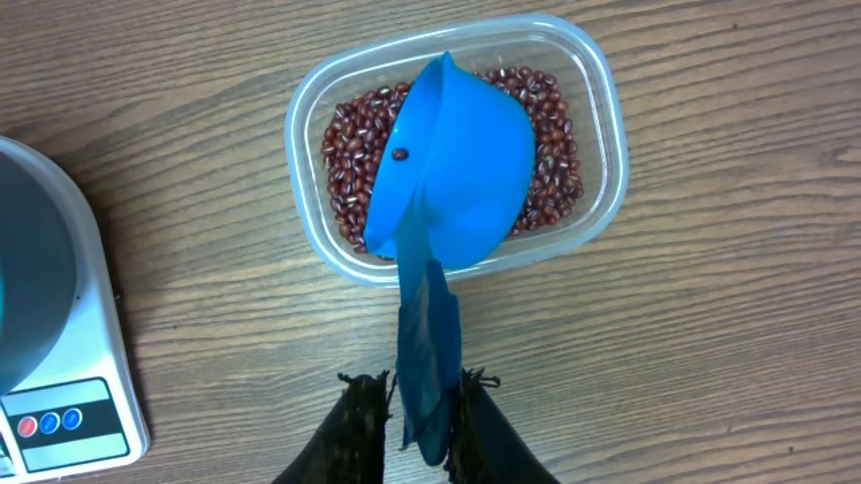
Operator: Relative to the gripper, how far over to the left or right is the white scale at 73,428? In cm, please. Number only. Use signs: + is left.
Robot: +22.2
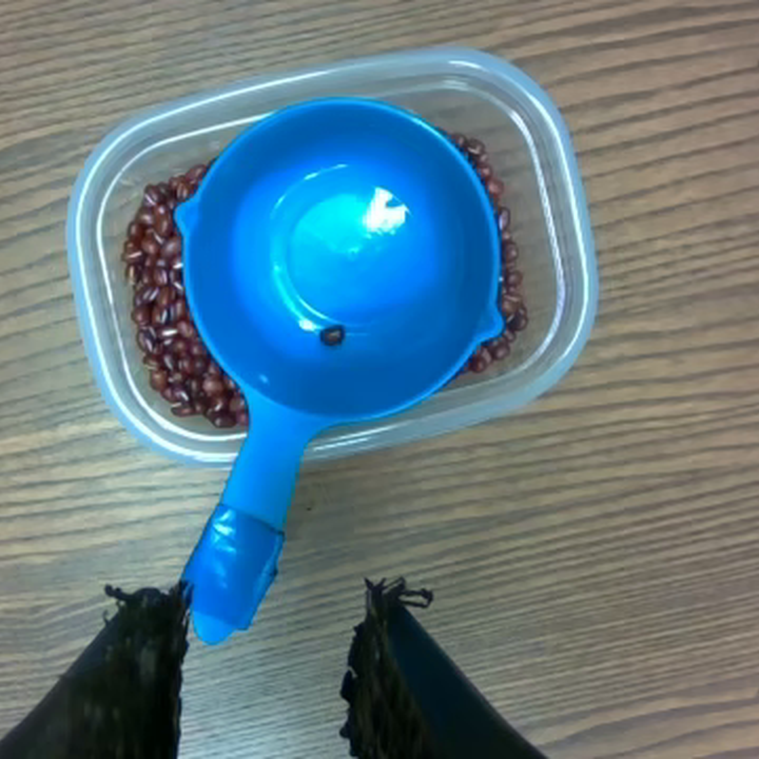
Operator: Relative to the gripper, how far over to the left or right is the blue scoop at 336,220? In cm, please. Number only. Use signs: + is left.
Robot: -1.7
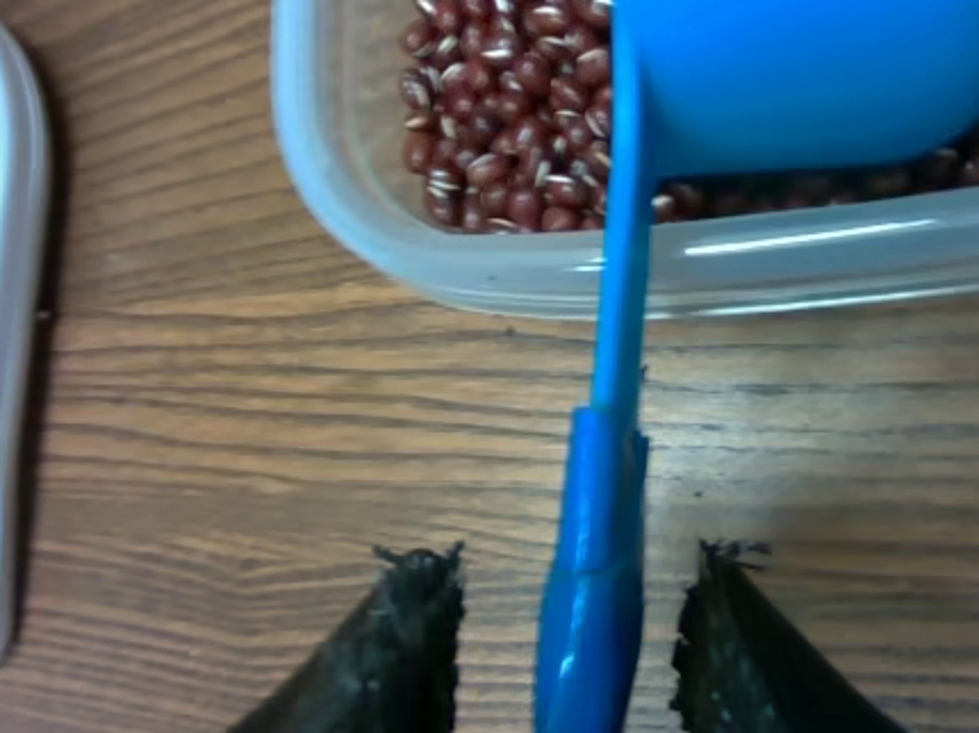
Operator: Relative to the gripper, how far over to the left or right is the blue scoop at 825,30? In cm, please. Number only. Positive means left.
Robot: -2.7
